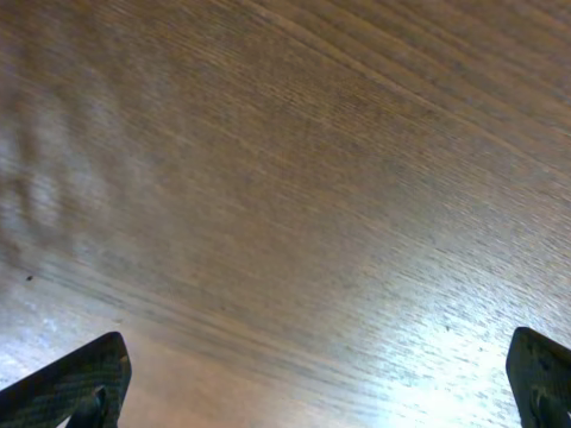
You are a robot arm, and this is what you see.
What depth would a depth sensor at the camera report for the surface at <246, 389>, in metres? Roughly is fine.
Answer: 0.23 m.
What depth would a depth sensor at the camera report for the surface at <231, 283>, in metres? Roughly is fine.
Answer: 0.20 m.
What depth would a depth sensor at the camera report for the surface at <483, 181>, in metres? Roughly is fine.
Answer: 0.15 m.
